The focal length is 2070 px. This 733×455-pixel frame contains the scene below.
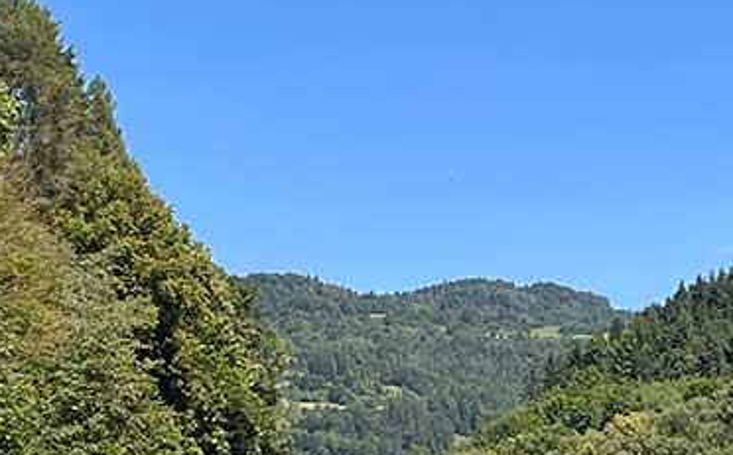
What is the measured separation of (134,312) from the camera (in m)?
75.8

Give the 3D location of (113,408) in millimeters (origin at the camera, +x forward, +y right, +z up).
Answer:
(68696, -8427, -6028)

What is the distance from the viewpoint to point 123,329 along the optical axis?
2764 inches

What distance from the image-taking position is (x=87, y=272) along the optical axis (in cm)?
7254

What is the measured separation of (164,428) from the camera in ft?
247

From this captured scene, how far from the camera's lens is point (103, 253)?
76.7 m

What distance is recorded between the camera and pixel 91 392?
6610 centimetres

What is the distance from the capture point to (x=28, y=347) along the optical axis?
6161cm

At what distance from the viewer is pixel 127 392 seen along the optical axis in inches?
2752

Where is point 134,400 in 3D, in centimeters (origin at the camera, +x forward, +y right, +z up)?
(7127, -799, -598)

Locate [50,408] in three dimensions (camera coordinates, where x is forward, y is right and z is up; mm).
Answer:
(62578, -9591, -5492)

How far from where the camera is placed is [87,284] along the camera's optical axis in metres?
70.8
